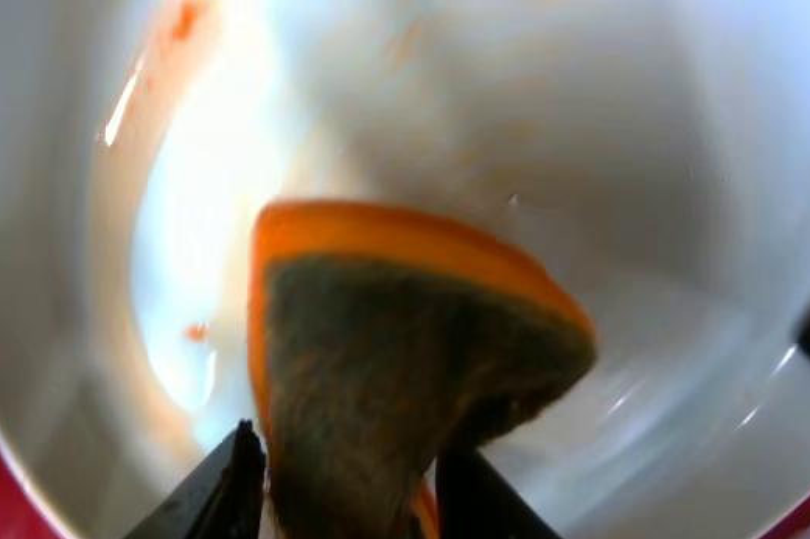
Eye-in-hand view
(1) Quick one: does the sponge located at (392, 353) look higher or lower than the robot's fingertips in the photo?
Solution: higher
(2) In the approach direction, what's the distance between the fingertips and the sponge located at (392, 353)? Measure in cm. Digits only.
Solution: 0.7
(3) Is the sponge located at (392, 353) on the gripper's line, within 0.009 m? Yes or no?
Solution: no
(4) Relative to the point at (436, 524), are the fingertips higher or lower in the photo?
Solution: higher
